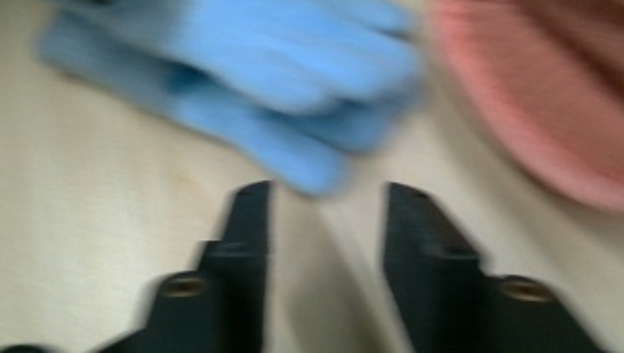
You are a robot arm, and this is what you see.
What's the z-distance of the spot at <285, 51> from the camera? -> That's 12.9 cm.
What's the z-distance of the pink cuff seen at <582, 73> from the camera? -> That's 11.3 cm.
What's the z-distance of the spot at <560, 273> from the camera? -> That's 12.1 cm.
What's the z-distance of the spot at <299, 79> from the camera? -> That's 12.3 cm.
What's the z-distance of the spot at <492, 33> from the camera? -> That's 13.0 cm.
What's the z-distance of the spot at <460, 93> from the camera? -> That's 15.1 cm.
